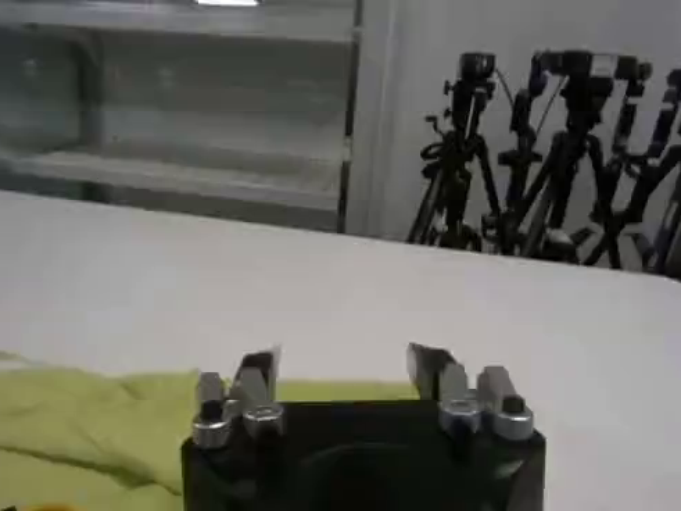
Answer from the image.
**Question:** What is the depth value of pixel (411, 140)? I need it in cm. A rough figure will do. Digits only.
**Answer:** 151

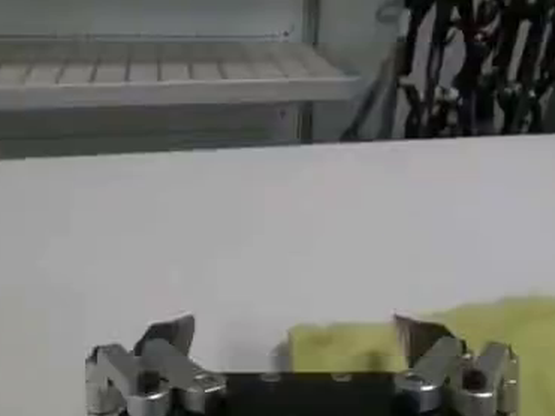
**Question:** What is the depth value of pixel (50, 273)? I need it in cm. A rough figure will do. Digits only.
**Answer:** 28

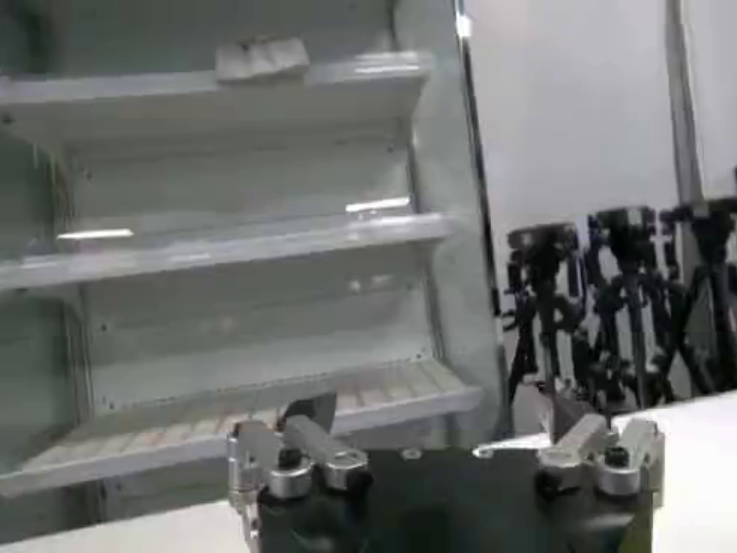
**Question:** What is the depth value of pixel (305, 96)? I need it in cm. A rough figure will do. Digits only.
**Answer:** 108

